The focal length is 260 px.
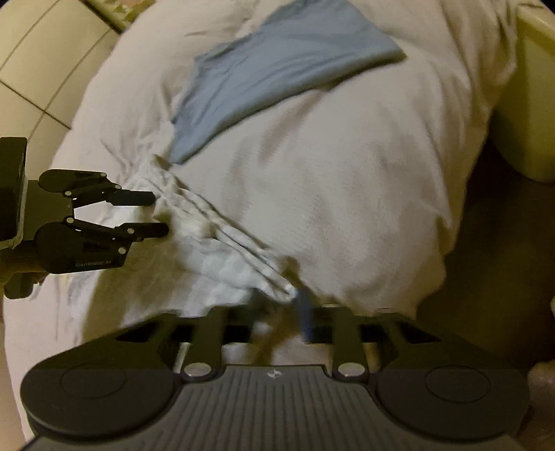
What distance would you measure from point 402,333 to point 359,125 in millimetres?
184

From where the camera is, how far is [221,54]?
1.163ft

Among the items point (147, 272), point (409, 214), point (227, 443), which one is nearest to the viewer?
point (227, 443)

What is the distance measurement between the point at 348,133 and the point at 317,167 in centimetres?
4.2

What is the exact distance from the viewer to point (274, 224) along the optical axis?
0.208 meters

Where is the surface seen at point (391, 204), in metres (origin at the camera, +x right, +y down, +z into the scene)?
(0.087, -0.022, 0.178)

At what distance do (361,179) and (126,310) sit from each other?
264mm

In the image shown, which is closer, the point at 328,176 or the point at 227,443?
the point at 227,443

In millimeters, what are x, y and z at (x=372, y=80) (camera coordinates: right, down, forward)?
(101, -158, 219)

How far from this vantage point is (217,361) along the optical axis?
0.195 ft

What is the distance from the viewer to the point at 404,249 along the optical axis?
0.173m

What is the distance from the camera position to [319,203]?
195mm

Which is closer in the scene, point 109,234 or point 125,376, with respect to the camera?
point 125,376

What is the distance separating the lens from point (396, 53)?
8.38 inches

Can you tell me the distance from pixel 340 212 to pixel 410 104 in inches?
5.05

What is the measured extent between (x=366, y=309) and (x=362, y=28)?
1.086 ft

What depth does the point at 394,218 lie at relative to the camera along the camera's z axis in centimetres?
17.5

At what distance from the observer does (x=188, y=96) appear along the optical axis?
1.172ft

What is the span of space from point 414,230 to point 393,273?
37mm

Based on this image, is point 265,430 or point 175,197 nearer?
point 265,430

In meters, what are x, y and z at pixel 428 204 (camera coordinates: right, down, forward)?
(0.123, -0.023, 0.179)

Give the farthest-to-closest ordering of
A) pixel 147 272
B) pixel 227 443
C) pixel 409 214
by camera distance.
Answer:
pixel 147 272 > pixel 409 214 > pixel 227 443

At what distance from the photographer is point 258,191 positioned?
23.0 cm
